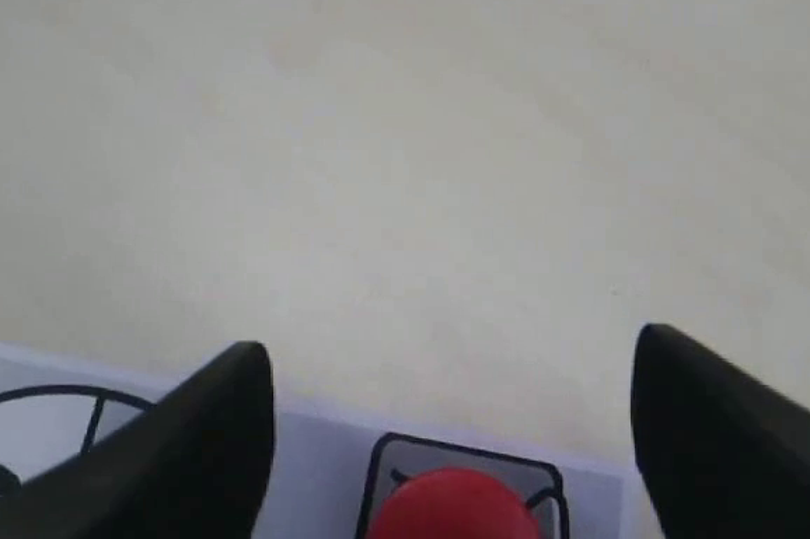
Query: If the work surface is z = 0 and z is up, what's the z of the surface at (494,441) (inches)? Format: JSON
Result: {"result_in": 0.0}
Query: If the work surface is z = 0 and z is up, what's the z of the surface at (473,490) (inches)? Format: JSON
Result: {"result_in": 2.2}
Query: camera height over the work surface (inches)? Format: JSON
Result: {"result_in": 7.7}
